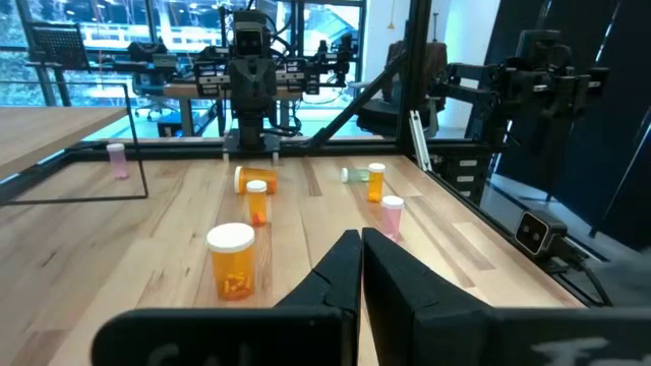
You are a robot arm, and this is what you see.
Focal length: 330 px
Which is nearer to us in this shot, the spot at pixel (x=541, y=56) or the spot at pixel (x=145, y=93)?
the spot at pixel (x=541, y=56)
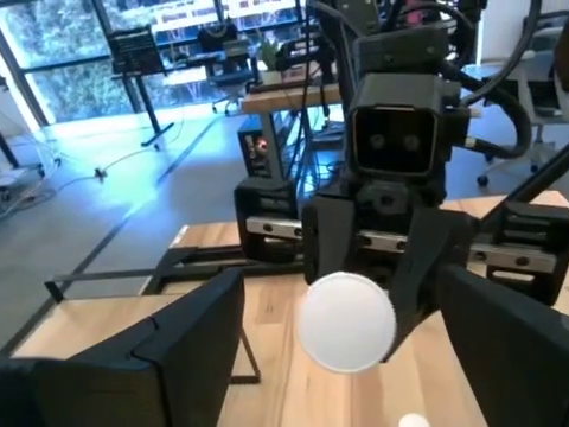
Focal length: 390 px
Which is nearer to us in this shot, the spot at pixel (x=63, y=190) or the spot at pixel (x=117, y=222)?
the spot at pixel (x=117, y=222)
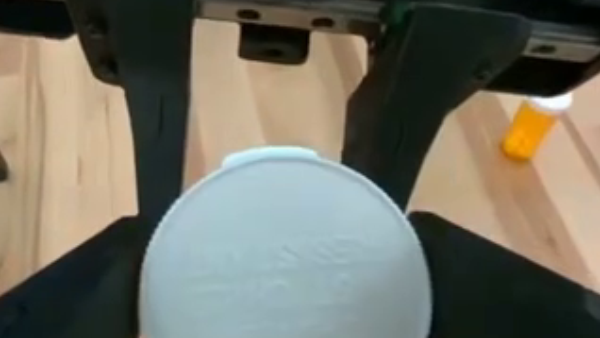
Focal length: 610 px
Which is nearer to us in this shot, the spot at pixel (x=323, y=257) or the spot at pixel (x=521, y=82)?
the spot at pixel (x=323, y=257)
